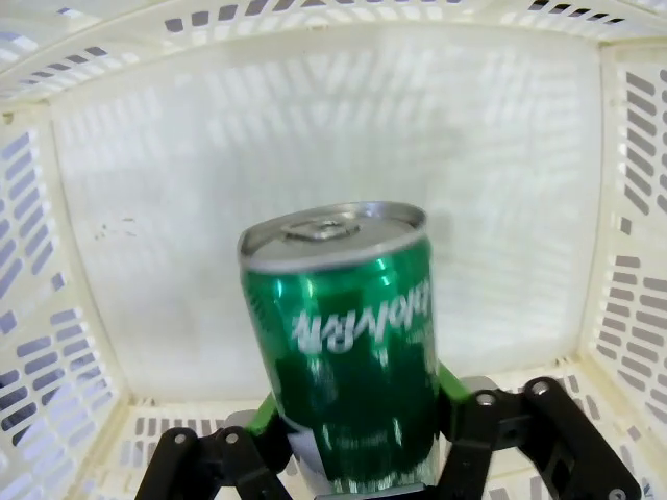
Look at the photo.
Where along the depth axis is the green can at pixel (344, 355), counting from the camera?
9.1 centimetres.
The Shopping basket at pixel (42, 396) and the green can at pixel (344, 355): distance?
19.9 centimetres.
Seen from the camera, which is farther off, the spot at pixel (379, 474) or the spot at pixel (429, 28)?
The spot at pixel (429, 28).
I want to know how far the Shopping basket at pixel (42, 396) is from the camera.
16.5 centimetres.
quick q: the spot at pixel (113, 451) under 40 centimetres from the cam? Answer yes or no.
Yes.
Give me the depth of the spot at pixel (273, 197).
20.8 centimetres.
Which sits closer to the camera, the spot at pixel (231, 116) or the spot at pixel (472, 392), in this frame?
The spot at pixel (472, 392).
